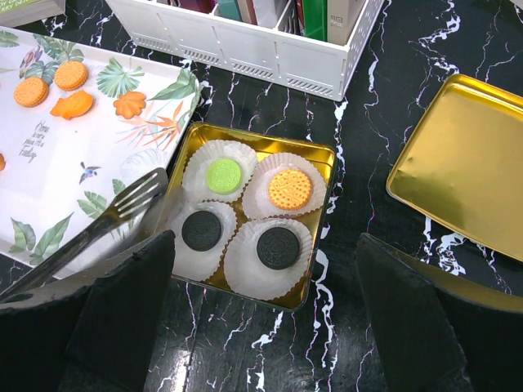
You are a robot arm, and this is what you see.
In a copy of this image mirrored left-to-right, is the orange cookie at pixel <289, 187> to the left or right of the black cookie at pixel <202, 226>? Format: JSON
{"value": "left"}
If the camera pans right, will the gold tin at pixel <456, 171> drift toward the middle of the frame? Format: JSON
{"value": "yes"}
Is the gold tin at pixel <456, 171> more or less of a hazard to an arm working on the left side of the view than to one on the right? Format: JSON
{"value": "less"}
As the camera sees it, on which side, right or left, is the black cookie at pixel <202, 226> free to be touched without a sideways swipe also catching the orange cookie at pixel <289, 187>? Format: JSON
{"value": "left"}
